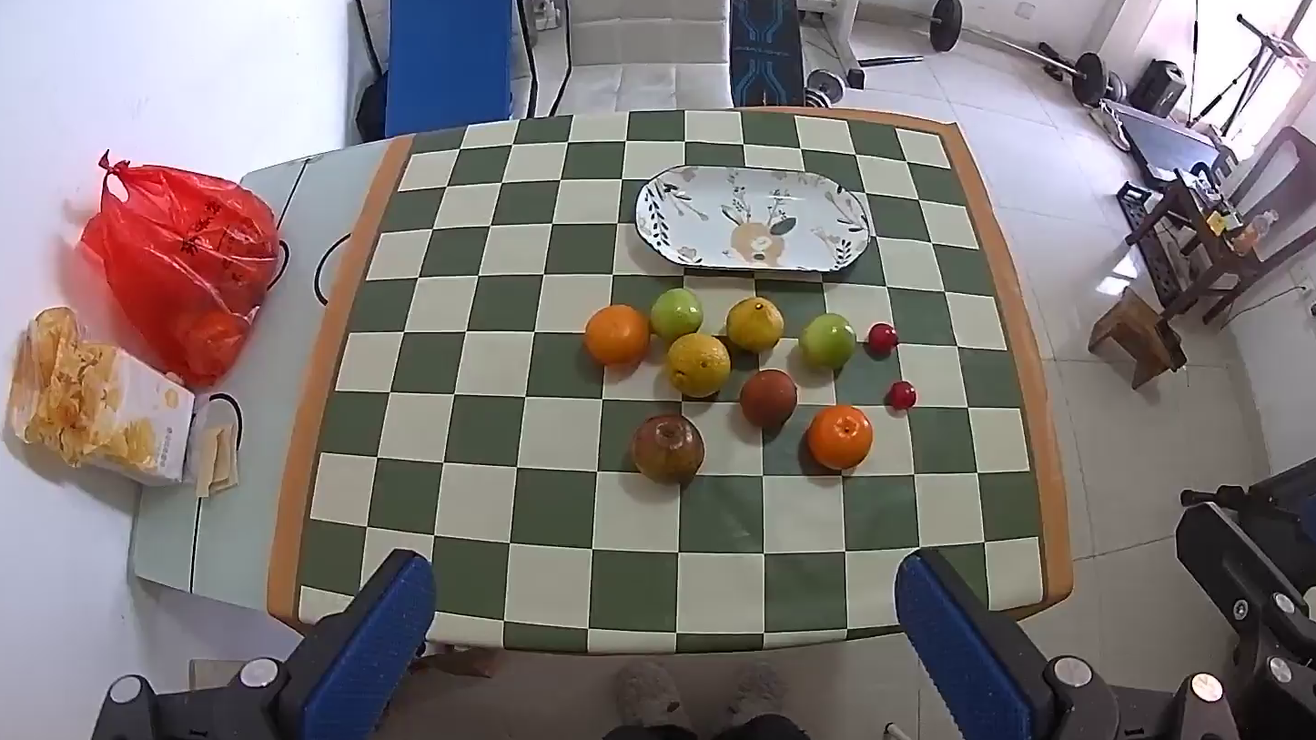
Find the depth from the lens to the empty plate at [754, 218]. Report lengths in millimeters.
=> 636 mm.
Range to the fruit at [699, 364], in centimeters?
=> 51 cm.
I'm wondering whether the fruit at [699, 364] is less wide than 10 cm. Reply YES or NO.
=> YES.
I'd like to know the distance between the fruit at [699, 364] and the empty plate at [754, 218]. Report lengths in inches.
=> 9 in.
